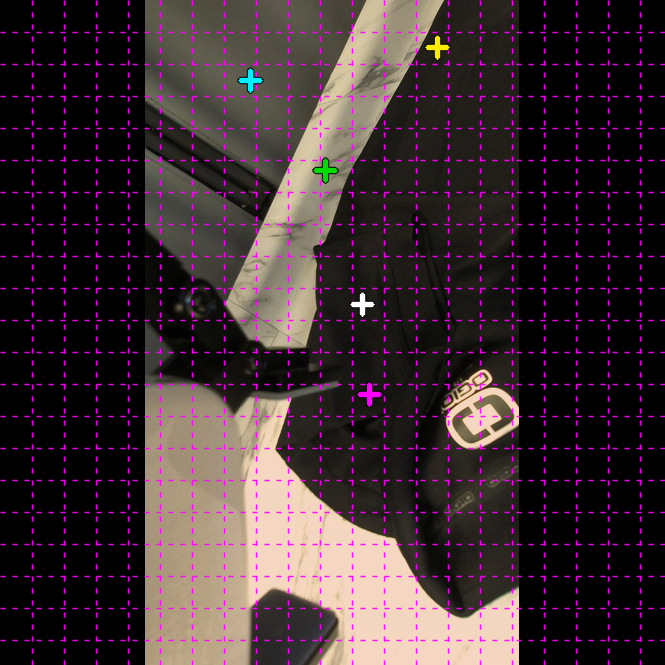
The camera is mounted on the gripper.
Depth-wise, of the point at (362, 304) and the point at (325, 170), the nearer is the point at (362, 304).
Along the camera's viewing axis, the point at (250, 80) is 511 mm out.
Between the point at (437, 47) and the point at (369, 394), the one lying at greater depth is the point at (437, 47).
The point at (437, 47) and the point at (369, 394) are 354 mm apart.
